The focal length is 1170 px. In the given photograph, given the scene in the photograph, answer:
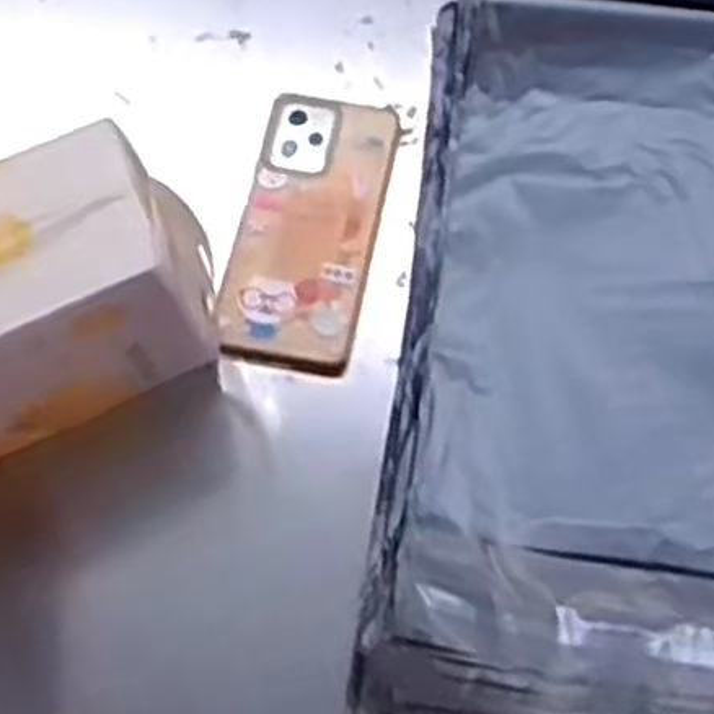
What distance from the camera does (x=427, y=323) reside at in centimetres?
64.1

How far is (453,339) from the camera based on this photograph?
0.64m

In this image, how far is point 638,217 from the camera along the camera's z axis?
66.5 cm

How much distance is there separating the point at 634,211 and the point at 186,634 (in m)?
0.35

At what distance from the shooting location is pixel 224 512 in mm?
683

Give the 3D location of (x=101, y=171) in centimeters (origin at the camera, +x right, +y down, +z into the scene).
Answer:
(-12.0, -8.7, 55.3)

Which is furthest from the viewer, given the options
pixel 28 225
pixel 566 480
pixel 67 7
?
pixel 67 7

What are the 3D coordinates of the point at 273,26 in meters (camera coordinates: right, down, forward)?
(-0.053, -0.209, 0.732)

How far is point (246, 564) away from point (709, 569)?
252 millimetres

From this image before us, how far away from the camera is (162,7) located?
0.74 m

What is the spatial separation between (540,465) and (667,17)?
0.29 metres

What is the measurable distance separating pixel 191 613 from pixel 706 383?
0.31 metres

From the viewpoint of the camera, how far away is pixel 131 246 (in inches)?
21.36

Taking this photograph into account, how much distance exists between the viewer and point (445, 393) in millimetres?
625

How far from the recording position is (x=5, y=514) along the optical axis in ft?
2.29

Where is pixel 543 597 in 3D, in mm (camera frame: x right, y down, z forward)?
(93, 119, 585)

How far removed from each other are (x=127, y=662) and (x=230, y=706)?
6.4 cm

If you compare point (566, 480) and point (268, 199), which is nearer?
point (566, 480)

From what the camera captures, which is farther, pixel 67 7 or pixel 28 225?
pixel 67 7

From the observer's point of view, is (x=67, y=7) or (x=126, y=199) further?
(x=67, y=7)

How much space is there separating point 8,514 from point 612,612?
0.35 metres

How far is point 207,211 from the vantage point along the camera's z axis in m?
0.68

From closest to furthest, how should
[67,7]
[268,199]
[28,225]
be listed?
1. [28,225]
2. [268,199]
3. [67,7]
